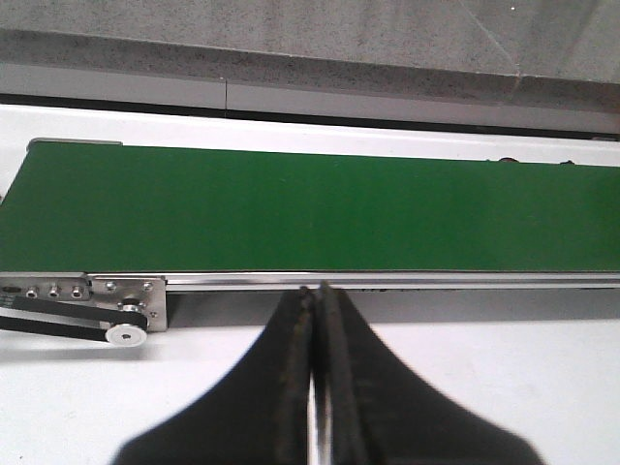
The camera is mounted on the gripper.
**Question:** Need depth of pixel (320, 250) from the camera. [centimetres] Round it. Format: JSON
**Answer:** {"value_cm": 38}

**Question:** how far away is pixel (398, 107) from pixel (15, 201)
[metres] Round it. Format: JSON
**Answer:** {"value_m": 0.46}

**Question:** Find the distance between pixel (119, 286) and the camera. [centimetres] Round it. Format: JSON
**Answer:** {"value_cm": 34}

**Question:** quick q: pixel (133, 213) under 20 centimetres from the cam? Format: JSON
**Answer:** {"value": false}

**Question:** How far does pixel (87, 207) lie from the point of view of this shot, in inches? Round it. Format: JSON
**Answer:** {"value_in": 15}

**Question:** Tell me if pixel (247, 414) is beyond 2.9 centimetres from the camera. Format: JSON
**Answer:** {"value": true}

